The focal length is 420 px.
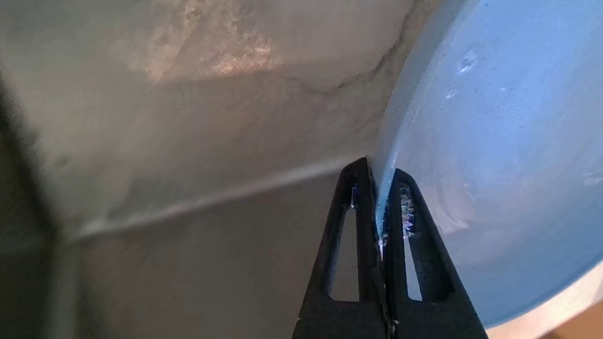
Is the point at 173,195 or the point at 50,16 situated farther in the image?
the point at 173,195

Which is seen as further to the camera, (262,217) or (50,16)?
(262,217)

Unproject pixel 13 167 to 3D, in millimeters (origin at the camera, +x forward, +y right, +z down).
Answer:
(315, -205, -1)

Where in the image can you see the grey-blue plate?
(551, 122)

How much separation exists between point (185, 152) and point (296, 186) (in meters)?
0.110

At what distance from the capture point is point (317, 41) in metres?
0.404

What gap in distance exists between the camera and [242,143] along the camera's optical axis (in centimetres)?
40.9

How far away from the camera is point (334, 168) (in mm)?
448

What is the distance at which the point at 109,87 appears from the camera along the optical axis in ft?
1.120

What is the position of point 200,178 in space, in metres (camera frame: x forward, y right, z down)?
(0.404, -0.094, 0.009)

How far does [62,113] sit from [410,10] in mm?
336

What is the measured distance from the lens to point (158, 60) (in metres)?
0.350

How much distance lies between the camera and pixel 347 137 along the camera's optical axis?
0.454m

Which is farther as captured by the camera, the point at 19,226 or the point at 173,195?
the point at 173,195

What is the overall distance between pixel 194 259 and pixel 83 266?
9.0 cm

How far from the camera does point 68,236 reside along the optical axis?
1.202ft

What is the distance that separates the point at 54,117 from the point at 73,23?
0.071 metres

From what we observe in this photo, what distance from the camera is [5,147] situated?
31.0 cm
